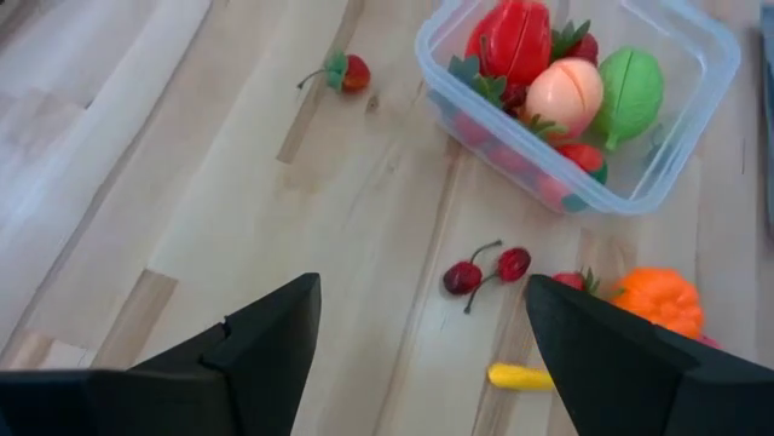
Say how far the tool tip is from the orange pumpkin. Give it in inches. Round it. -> 8 in
